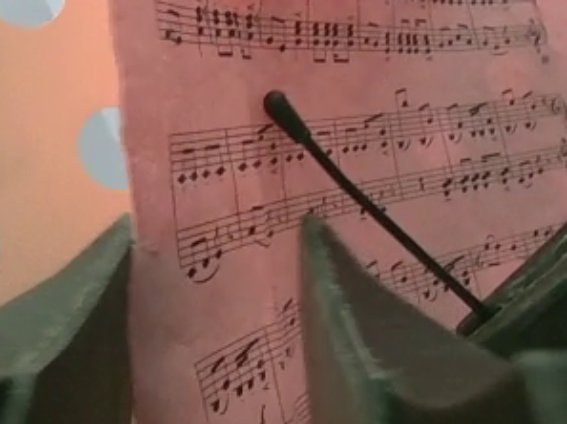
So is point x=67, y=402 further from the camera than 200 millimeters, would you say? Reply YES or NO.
NO
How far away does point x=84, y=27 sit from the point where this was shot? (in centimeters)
17.1 centimeters from the camera.
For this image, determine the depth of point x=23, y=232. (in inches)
6.2 inches, roughly.
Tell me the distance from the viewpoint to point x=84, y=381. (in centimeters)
Looks like 9.5 centimeters.
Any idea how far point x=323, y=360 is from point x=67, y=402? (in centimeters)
approx 3.2 centimeters
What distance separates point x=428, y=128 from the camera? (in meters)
Maybe 0.220 meters.
